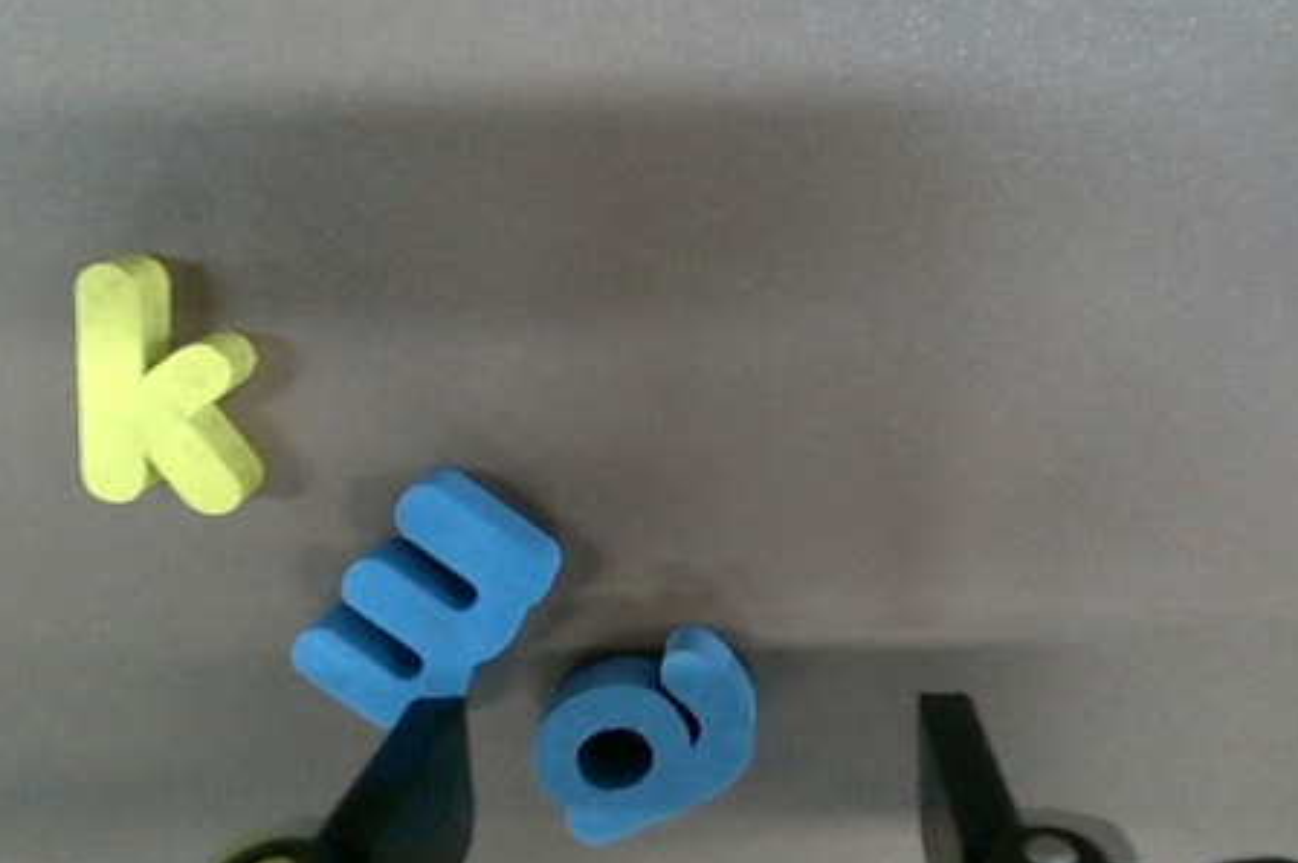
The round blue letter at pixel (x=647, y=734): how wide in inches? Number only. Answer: 0.9
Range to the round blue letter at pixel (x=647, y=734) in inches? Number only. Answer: 6.2
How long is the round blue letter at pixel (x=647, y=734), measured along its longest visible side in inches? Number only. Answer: 1.3
